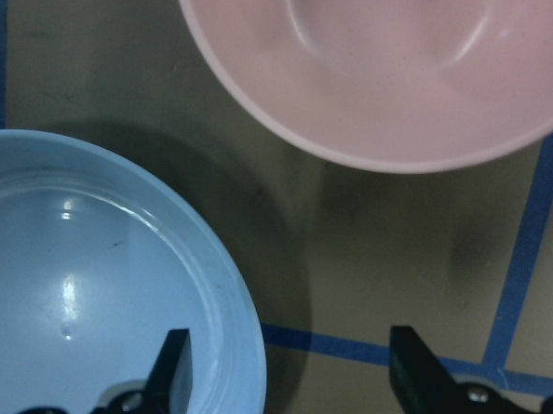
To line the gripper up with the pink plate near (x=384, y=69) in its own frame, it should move 36mm right and 104mm up.
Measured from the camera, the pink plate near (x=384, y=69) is 164mm away.
